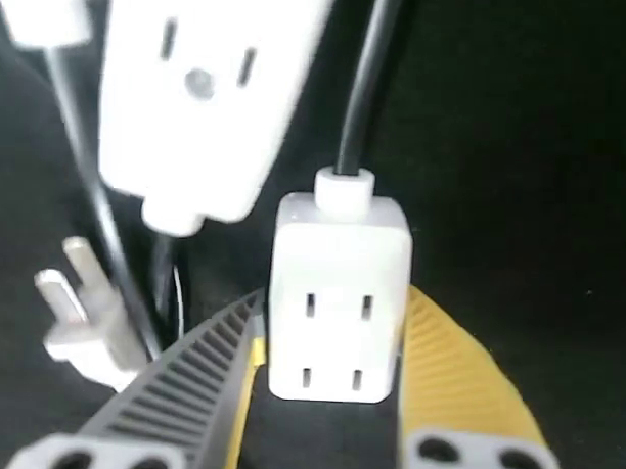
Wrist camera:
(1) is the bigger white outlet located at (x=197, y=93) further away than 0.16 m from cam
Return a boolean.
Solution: false
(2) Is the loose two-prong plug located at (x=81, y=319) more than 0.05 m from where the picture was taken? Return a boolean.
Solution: true
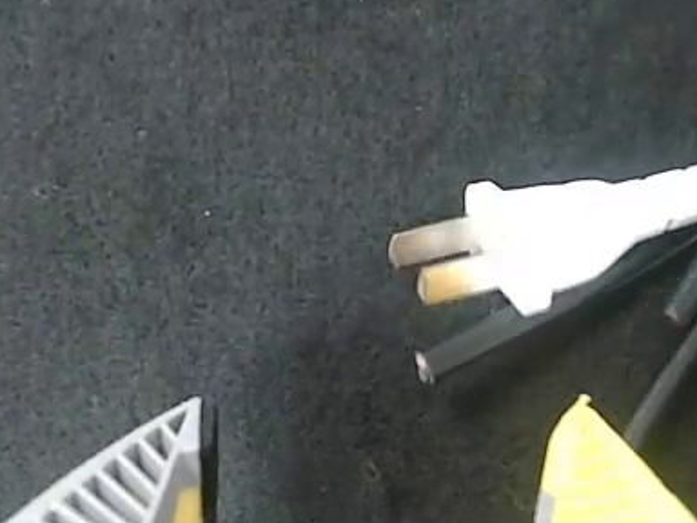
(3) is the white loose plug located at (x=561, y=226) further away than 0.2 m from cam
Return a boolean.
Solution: false
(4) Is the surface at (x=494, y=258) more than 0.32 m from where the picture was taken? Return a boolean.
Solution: false
